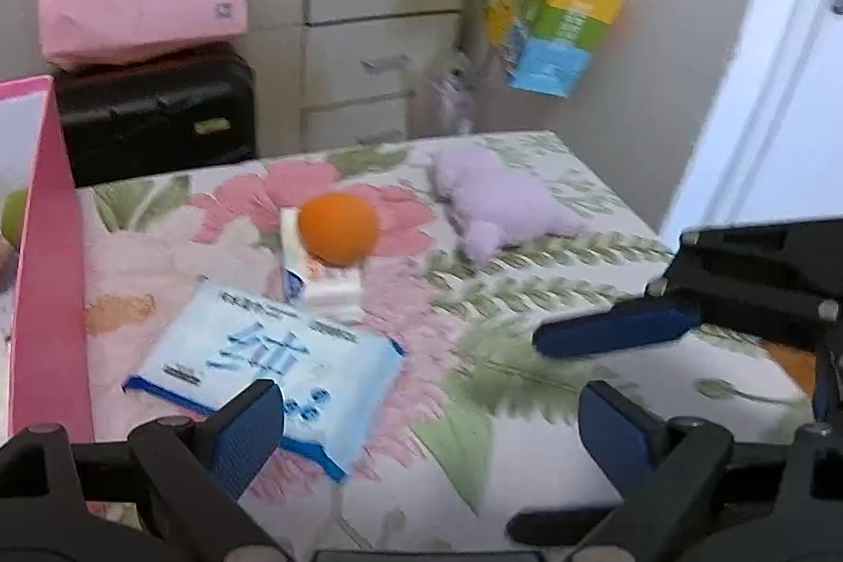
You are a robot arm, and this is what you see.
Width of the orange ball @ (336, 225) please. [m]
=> Roughly 0.045 metres.
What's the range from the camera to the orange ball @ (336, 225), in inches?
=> Around 12.7 inches.
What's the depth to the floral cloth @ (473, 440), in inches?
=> Estimated at 11.3 inches.
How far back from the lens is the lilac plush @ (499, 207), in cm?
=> It's roughly 38.2 centimetres from the lens.
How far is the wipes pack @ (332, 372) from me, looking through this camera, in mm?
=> I'd say 282 millimetres.
